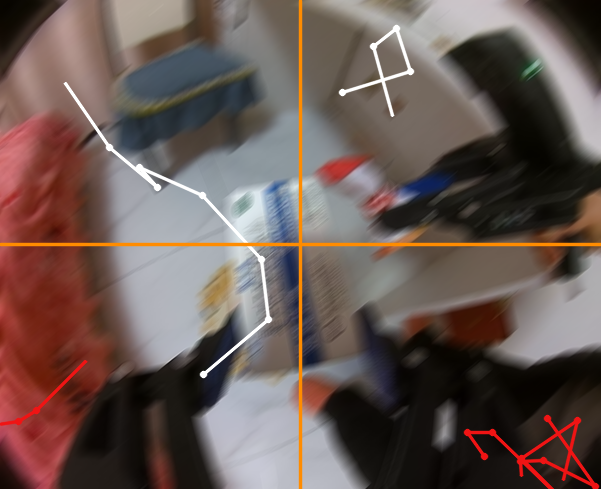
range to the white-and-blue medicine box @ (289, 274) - 112 mm
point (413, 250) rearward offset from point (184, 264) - 194 mm
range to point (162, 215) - 756 mm
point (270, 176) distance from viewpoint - 890 mm
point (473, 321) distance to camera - 695 mm
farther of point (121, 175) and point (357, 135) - Point (357, 135)
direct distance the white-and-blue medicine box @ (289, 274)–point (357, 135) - 1180 mm
